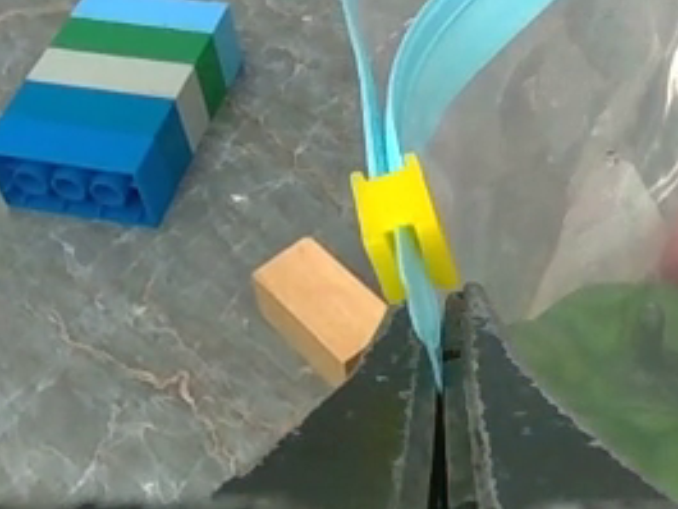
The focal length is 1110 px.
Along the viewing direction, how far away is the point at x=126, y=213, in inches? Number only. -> 16.8
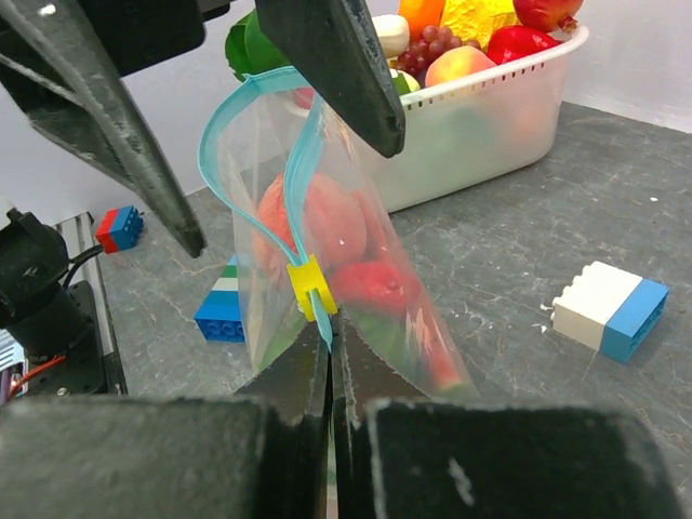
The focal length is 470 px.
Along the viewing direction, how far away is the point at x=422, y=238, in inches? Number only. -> 20.5
